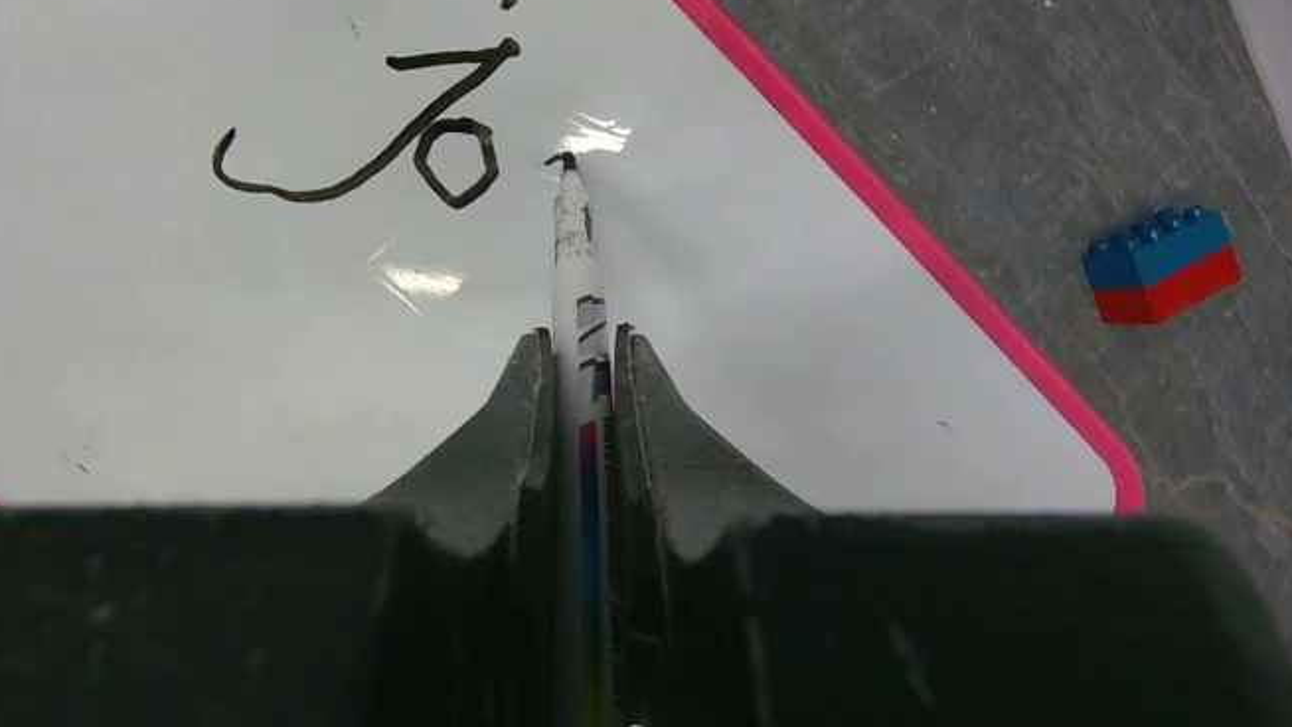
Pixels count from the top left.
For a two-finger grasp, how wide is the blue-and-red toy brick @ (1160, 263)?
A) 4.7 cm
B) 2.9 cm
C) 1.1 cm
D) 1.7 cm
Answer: A
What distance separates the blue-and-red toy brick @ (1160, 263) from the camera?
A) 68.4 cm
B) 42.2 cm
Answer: B
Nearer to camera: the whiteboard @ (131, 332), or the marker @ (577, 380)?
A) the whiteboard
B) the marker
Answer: B
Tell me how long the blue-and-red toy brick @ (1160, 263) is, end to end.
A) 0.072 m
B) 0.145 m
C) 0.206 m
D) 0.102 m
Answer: A
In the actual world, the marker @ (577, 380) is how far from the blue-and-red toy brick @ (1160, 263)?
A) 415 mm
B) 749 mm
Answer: A
